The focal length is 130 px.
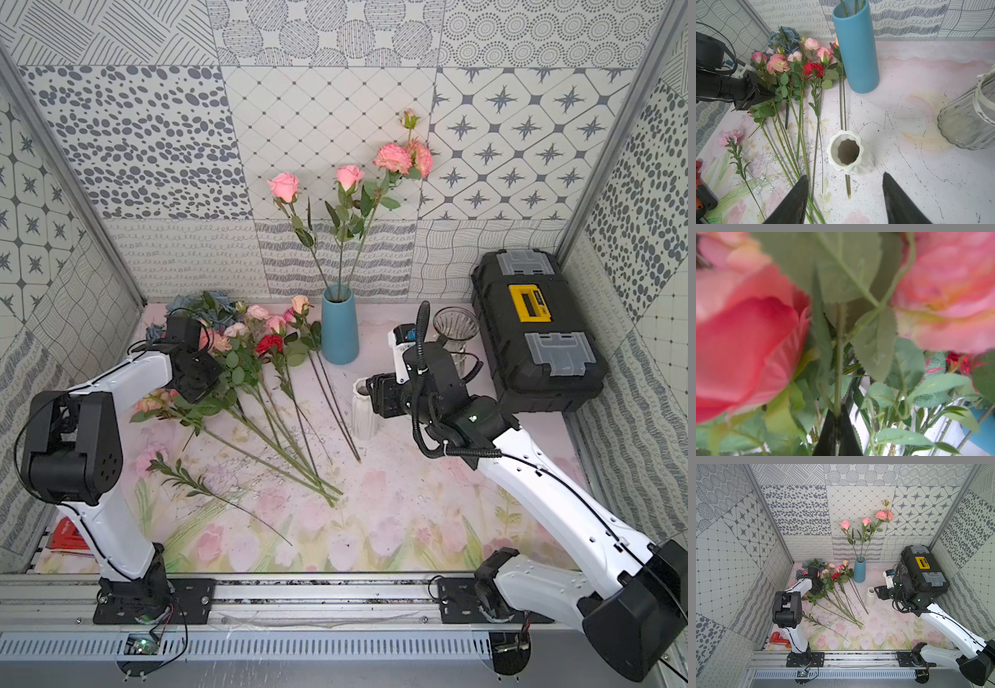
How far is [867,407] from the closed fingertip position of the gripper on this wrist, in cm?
2.5

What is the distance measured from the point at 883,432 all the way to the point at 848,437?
0.168 feet

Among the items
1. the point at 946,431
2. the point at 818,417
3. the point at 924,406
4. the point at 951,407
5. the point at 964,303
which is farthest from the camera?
the point at 946,431

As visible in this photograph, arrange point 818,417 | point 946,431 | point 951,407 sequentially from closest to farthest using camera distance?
point 818,417
point 951,407
point 946,431

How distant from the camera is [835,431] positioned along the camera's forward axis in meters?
0.07

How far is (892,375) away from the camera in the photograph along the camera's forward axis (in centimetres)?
8.8

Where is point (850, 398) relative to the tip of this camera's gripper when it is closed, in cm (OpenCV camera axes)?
(1.2, 0.6, 4.1)

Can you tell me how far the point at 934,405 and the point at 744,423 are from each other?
174 mm

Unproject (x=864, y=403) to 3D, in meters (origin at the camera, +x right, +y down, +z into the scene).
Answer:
(0.014, 0.044, 0.102)

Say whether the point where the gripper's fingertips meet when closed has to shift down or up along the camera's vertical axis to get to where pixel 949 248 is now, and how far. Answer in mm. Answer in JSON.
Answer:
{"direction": "up", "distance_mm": 77}

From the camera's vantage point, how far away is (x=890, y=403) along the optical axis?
0.10 metres

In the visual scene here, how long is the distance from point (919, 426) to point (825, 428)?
0.18 m

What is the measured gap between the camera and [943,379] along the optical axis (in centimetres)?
8.8

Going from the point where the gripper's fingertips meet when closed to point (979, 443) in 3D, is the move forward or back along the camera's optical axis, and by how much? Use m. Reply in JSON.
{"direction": "forward", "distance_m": 0.138}

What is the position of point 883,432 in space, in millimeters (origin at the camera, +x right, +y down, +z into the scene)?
(30, 66, 104)

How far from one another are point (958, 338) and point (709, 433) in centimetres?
12.3

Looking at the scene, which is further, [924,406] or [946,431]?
[946,431]

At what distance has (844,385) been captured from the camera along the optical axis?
0.12 metres

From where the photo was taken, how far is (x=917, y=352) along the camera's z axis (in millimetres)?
78

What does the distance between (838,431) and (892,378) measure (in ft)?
0.15

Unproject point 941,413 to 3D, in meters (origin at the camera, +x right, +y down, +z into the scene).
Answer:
(0.123, 0.083, 0.173)

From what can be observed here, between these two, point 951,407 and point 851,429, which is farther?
point 951,407

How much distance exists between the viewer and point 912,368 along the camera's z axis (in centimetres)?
8.3

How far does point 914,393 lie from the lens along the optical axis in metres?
0.09

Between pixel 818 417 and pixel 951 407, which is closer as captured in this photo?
pixel 818 417

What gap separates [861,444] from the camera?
0.555 feet

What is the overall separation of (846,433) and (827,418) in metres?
0.02
